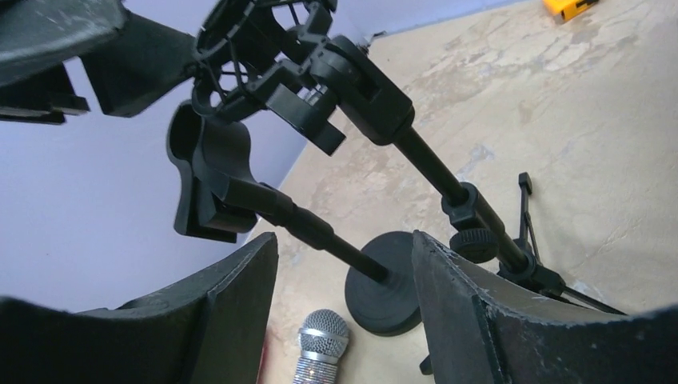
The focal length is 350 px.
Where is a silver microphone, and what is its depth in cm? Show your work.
Position in the image: (323, 331)
Edge pixels: (299, 345), (345, 350)
Size in the image = √((345 − 299)² + (350 − 345)²) = 46 px
True size ≈ 4.5 cm
Distance from the camera = focal length × true size ÷ size in the image = 350 × 4.5 ÷ 46 = 34.2 cm
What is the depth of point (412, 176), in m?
0.427
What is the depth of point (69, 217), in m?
0.509
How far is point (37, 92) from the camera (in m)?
0.172
